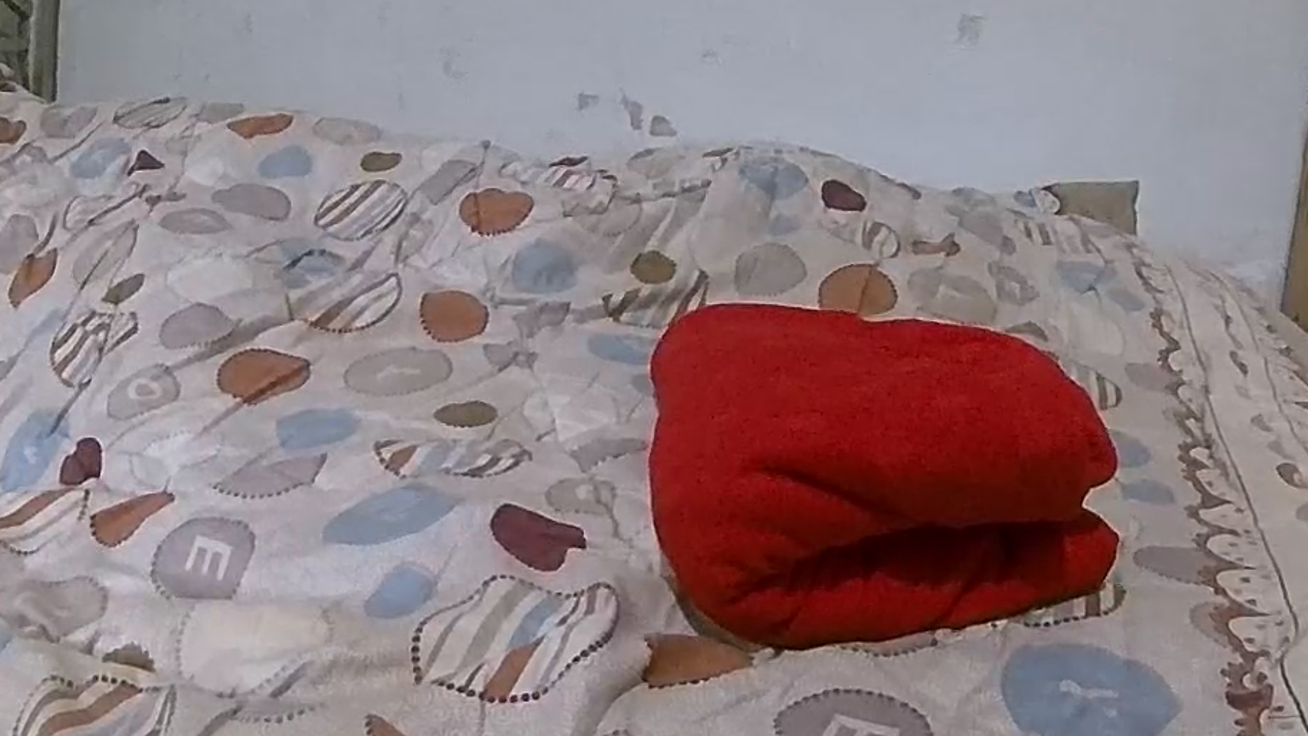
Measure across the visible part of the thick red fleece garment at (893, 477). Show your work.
Real size ≈ 19.3 cm
Edge pixels: (648, 477), (1113, 477)
Size in pixels = 1113 − 648 = 465 px
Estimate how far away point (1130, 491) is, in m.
0.612
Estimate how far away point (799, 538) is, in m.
0.403
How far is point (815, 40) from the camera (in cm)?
159.2
